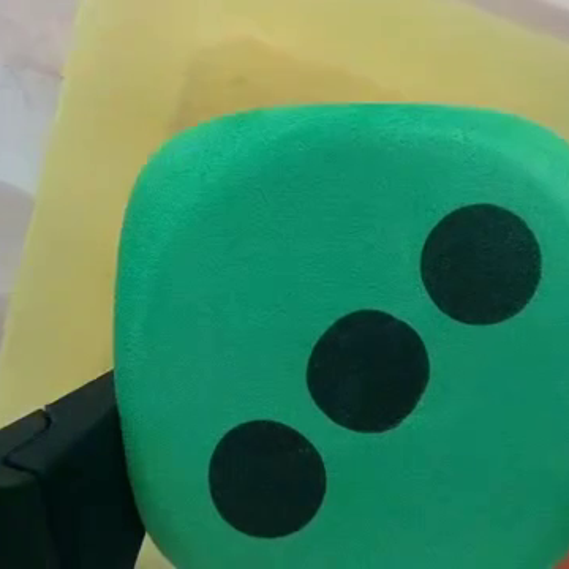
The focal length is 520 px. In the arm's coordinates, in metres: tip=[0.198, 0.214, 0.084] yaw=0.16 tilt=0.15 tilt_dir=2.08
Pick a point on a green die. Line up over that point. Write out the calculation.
Green die: at (362, 342)
Spot straight below the gripper: (372, 368)
Gap right in the image ≈ -0.003 m
Gap up in the image ≈ 0.018 m
Image right, in the arm's axes = (cos(yaw), sin(yaw)) = (cos(0.16), sin(0.16)) = (0.987, 0.159)
Image up, in the arm's axes = (-sin(yaw), cos(yaw)) = (-0.159, 0.987)
Move = gap right × image right + gap up × image up = -0.003 × (0.987, 0.159) + 0.018 × (-0.159, 0.987) = (-0.006, 0.017) m
Goal = tip + move = (0.198, 0.214) + (-0.006, 0.017) = (0.192, 0.231) m
Length of the move = √((-0.006)² + 0.017²) = 0.018 m
Lined up before moving (within 0.02 m)? 0.018 < 0.02, so yes
